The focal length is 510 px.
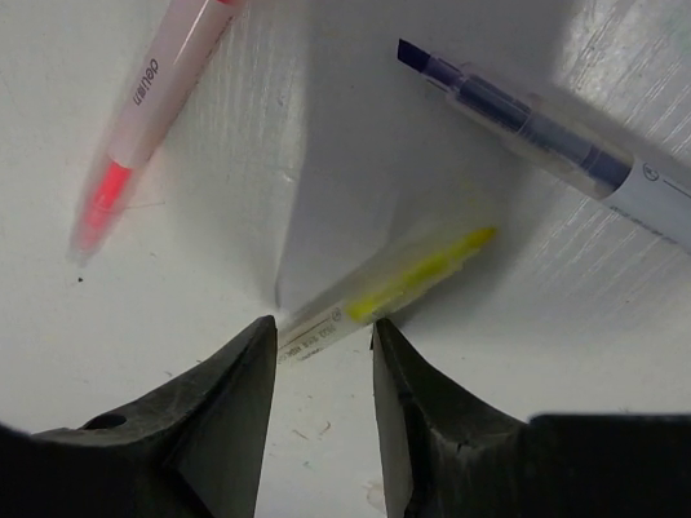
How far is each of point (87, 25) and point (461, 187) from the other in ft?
0.274

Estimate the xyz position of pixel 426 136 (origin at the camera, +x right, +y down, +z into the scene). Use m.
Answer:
(0.016, -0.024, 0.101)

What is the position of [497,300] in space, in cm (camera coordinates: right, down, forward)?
(3.9, 1.1, 12.9)

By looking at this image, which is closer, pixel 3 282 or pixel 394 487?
pixel 394 487

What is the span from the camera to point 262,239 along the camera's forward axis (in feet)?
0.439

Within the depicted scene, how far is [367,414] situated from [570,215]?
0.366 feet

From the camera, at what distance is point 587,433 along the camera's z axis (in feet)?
0.108

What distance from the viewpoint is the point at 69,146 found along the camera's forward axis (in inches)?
5.01

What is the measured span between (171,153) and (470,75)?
0.071m

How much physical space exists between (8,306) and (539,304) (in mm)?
195

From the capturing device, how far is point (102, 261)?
15.9cm

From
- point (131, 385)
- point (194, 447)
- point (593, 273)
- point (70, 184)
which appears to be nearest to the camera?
point (194, 447)

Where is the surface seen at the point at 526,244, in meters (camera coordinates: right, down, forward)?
(0.041, -0.003, 0.115)

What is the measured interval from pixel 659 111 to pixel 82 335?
201 mm

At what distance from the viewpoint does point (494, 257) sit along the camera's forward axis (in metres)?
0.119

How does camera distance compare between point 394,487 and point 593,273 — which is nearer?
point 394,487

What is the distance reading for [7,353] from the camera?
0.229 m

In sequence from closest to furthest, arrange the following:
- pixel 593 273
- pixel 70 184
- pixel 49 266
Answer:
pixel 593 273 → pixel 70 184 → pixel 49 266

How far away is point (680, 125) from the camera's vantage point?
0.288 feet

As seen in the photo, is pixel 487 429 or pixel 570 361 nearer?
pixel 487 429

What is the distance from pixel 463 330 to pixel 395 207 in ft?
0.149

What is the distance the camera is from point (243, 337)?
124 mm

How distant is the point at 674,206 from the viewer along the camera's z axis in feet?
0.301
